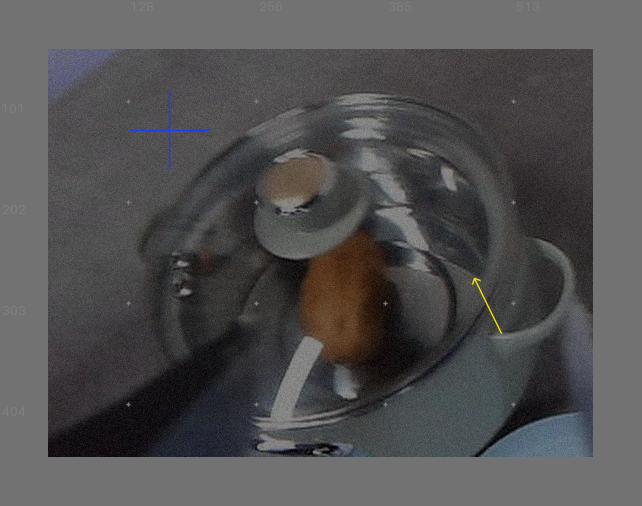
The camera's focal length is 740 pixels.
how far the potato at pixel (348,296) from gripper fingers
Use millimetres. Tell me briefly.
Roughly 346 mm.
